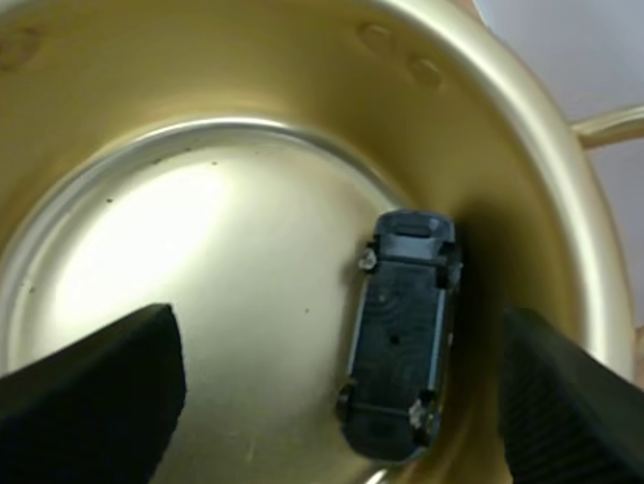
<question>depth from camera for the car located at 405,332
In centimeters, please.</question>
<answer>Estimated at 16 cm.</answer>
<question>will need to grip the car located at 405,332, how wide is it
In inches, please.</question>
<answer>The car located at 405,332: about 1 in.</answer>
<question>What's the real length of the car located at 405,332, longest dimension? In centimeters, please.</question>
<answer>Approximately 7 cm.</answer>
